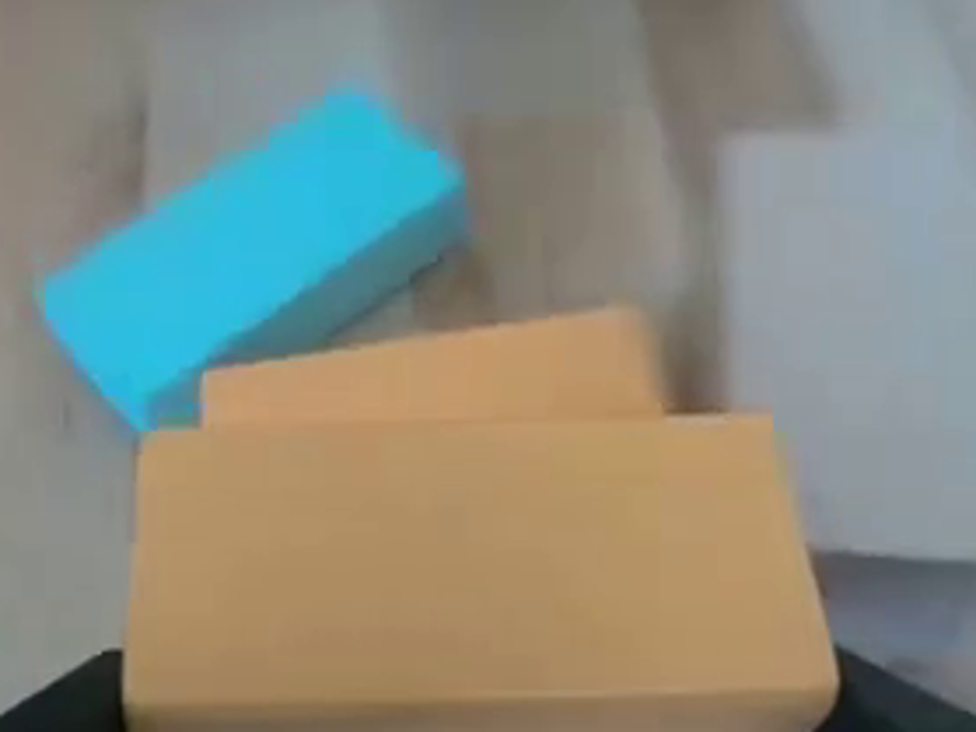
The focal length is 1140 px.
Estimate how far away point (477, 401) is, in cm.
14.0
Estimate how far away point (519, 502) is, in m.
0.11
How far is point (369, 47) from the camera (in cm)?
20.6
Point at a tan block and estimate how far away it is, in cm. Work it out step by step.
Position in the image: (477, 611)
Opposite edges: (132, 623), (821, 607)
Size in the image = sqrt((821 - 132)^2 + (623 - 607)^2) = 689 px
Real size: about 6.2 cm
Depth = focal length * real size / size in the image = 1140 * 6.2 / 689 = 10.3 cm
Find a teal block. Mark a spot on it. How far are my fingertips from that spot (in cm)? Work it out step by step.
Where the fingertips would meet: at (445, 702), depth: about 10.9 cm
Teal block: at (281, 243), depth: about 17.0 cm
Ahead = object depth - fingertip depth = 17.0 - 10.9 = 6.1 cm
Right of the fingertips: about -1.9 cm
Down from the fingertips: about -5.8 cm
Distance = sqrt(ahead^2 + right^2 + down^2) = sqrt(6.1^2 + (-1.9)^2 + (-5.8)^2) = 8.6 cm
